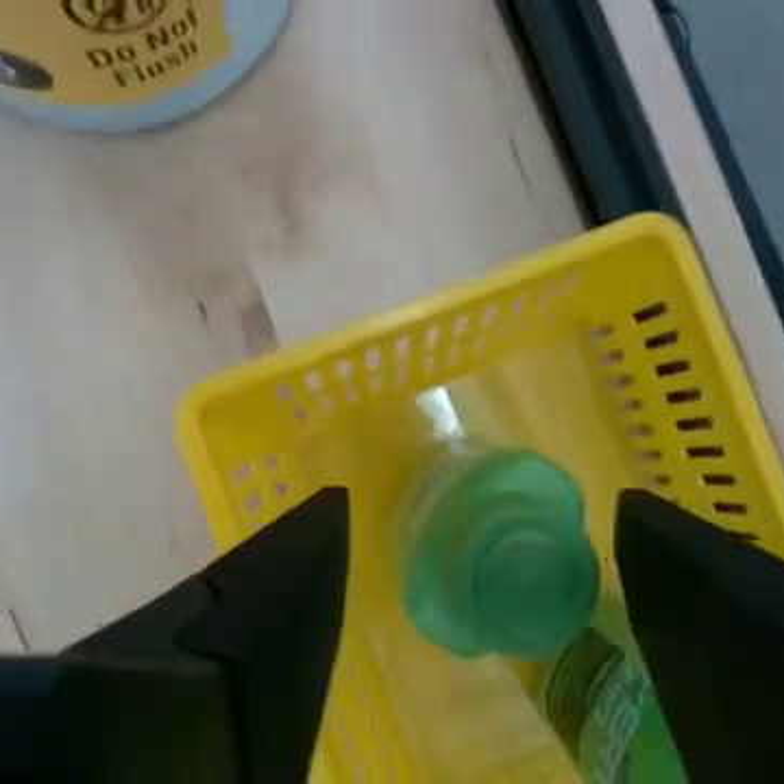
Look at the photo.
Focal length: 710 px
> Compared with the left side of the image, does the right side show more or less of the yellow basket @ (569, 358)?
More.
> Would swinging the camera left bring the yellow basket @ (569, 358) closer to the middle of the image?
No.
